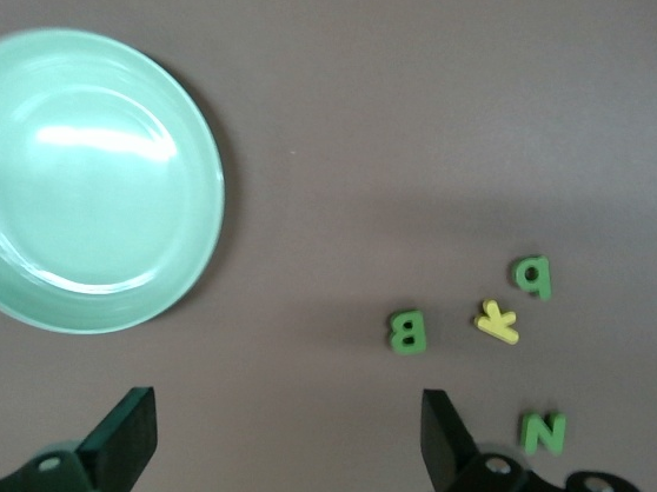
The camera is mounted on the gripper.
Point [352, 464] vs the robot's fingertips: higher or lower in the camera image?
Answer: lower
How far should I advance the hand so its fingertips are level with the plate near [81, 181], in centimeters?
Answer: 16.2 cm
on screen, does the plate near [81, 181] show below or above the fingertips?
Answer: above
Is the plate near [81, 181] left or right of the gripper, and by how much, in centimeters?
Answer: 15.5 cm to the left
